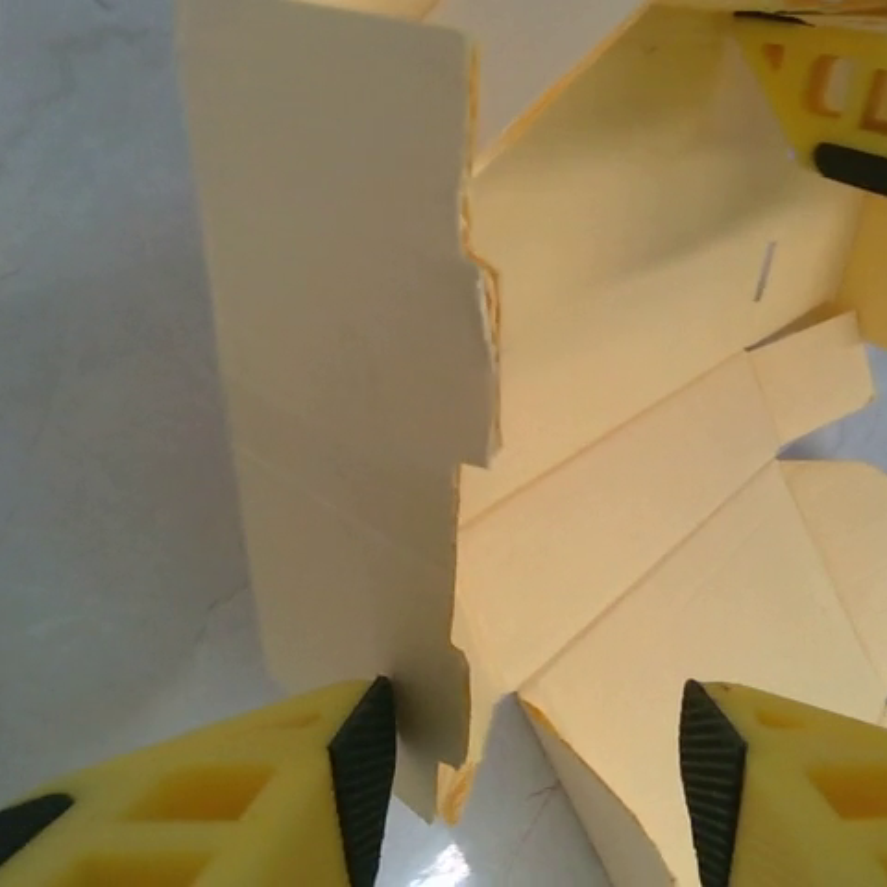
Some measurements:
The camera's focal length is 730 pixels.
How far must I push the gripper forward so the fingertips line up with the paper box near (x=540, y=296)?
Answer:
8.0cm in the pointing direction.
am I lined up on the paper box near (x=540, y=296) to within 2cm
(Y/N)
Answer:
N.
